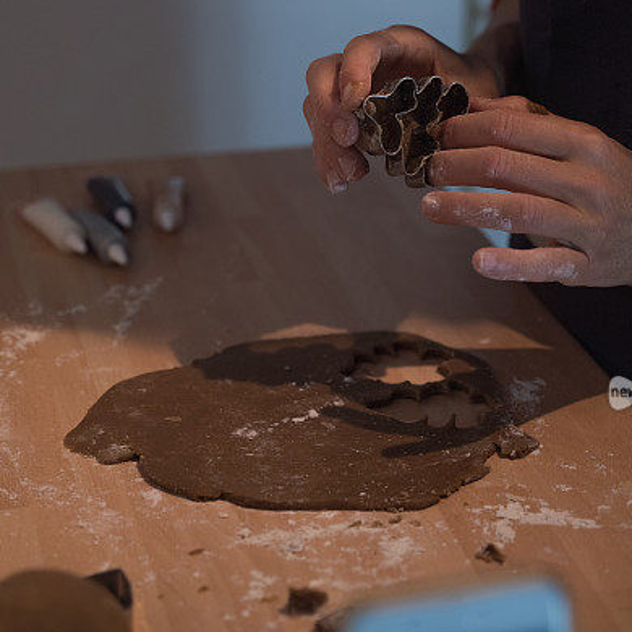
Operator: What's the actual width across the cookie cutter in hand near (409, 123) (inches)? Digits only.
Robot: 2.2
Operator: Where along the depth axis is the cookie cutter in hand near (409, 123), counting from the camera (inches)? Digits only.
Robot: 38.0
